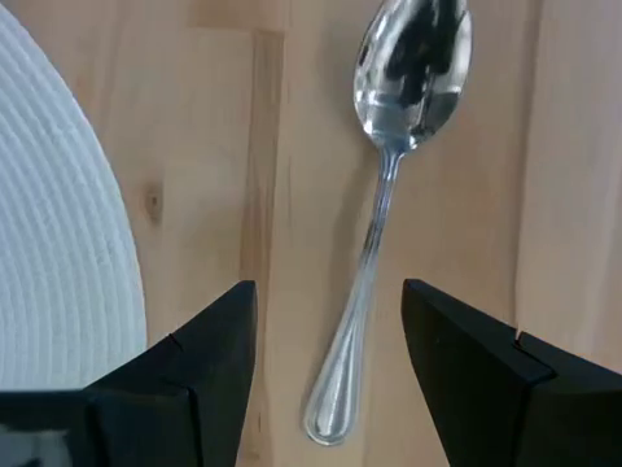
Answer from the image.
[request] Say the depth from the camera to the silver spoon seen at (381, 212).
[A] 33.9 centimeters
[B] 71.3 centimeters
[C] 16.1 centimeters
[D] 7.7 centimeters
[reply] C
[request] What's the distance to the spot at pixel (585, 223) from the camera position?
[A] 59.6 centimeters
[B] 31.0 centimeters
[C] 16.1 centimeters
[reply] C
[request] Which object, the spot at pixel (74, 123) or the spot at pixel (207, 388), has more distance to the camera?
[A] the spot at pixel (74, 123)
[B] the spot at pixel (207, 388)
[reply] A
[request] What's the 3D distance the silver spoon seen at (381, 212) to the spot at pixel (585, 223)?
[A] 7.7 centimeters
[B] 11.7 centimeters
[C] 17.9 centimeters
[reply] A
